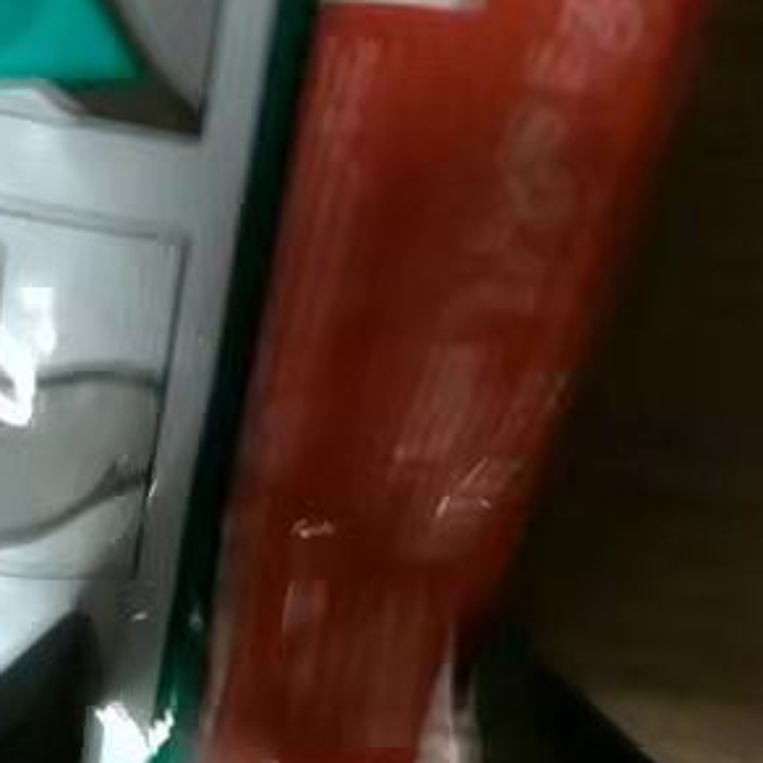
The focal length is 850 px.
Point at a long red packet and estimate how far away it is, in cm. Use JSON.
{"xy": [487, 108], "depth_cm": 7.2}
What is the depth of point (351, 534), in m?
0.08
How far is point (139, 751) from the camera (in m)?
0.10
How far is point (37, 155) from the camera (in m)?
0.08
